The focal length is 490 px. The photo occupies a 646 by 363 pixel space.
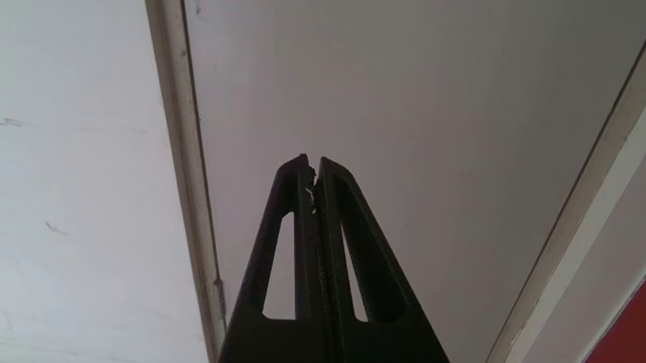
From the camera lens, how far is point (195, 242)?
2.571 ft

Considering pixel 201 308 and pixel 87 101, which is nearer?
pixel 87 101

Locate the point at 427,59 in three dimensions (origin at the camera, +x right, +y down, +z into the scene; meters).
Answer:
(0.119, -0.140, 0.584)

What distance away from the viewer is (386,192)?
0.708 meters

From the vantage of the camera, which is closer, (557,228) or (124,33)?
(124,33)

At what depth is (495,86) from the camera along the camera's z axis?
23.62 inches

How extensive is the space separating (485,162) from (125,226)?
0.534m

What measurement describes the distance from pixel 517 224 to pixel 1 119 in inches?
28.96

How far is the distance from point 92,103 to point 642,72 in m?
0.647

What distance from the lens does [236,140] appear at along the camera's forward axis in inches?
26.28

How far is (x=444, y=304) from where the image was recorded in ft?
2.791

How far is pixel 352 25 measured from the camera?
0.562 metres

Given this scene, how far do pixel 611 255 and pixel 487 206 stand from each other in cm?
17.4

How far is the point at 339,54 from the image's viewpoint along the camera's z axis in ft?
1.916

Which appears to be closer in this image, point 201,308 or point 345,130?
point 345,130

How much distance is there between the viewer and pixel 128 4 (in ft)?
1.721

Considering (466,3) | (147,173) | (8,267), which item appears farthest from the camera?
(8,267)

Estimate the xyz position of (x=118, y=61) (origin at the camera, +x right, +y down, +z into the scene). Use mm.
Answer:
(-244, -145, 567)

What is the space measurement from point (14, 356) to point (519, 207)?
1097 millimetres

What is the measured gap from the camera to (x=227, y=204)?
0.744 meters

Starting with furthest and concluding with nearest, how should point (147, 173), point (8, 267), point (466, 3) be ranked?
point (8, 267) → point (147, 173) → point (466, 3)

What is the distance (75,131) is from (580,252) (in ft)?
2.348

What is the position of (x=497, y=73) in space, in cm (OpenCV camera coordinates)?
(19.9, -12.5, 59.1)
